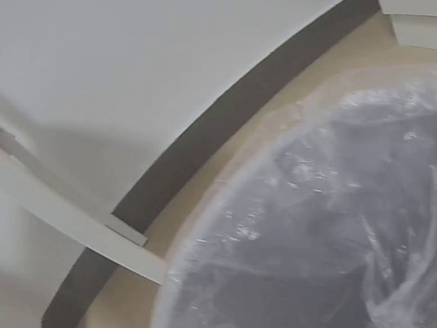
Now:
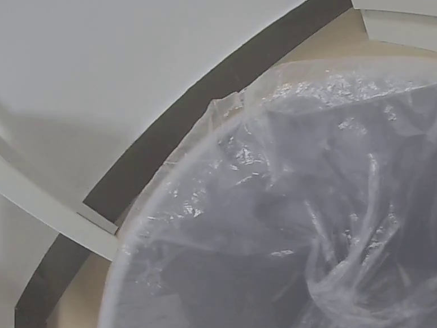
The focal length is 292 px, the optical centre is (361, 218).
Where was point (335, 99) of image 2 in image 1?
[410, 108]
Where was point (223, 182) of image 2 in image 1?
[281, 201]
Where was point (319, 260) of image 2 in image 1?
[375, 280]
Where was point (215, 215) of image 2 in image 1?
[272, 237]
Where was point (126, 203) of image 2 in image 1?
[156, 214]
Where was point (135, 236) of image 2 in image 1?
[184, 260]
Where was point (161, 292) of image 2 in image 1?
[215, 321]
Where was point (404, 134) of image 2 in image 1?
out of view
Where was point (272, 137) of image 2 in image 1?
[337, 150]
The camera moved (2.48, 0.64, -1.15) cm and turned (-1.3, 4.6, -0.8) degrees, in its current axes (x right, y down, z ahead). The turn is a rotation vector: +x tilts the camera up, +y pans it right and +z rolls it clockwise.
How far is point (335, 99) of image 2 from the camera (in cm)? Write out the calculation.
Match in image 1: (410, 108)
Lens distortion: too large to triangulate
Depth by eye ≈ 14.7 cm
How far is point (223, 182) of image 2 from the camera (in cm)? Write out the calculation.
Match in image 1: (281, 201)
Lens distortion: too large to triangulate
Depth by eye ≈ 15.5 cm
